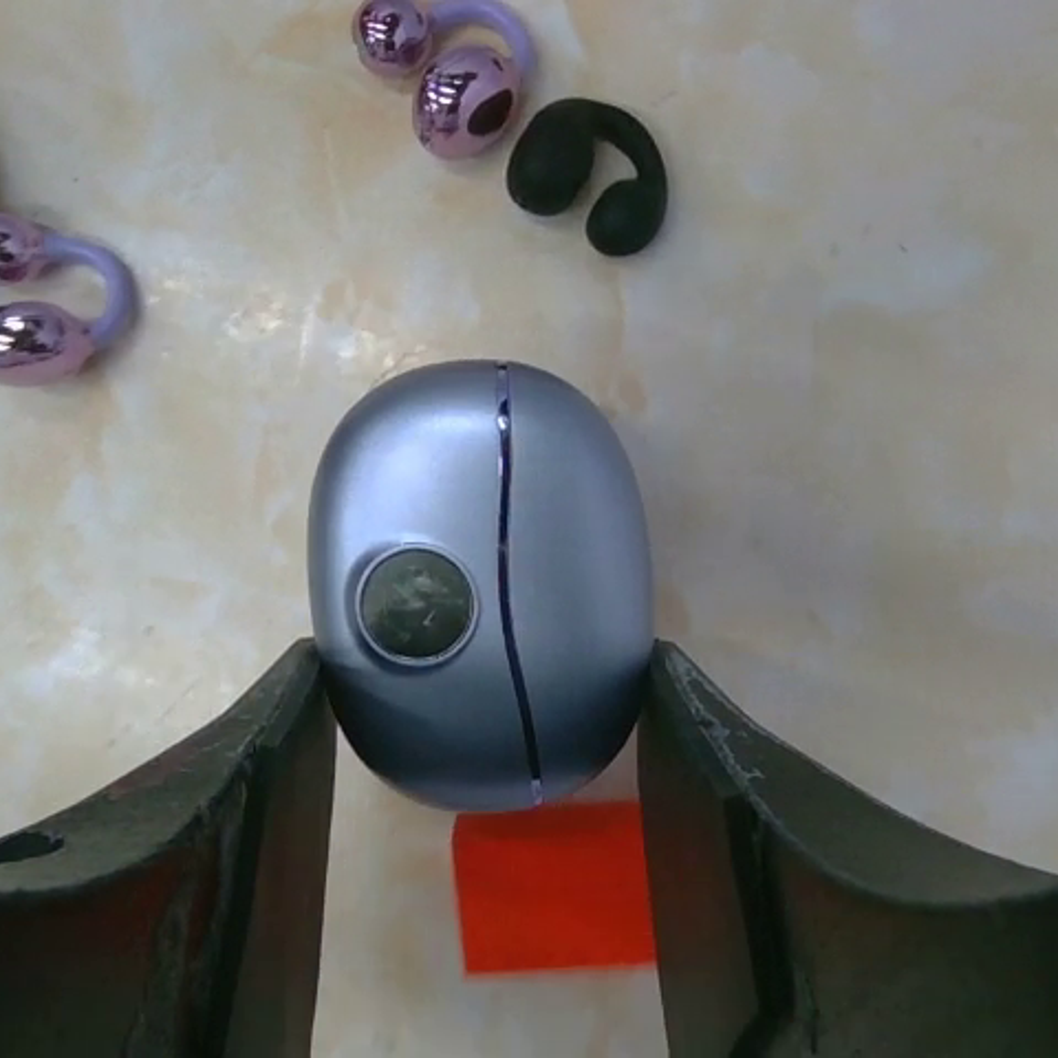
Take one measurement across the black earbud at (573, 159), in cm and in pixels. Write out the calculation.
Physical size ≈ 2.6 cm
Endpoints: (525, 132), (664, 210)
Apparent size = √((664 - 525)² + (210 - 132)²) = 159 px
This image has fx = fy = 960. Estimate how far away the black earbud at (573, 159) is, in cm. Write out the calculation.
Distance from the camera = focal length × physical size / apparent size = 960 × 2.6 / 159 = 15.7 cm
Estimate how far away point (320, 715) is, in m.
0.121
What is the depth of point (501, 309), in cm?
16.4
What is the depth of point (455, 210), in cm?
16.3
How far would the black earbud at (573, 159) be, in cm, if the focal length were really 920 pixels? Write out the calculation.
Distance from the camera = focal length × physical size / apparent size = 920 × 2.6 / 159 = 15.0 cm
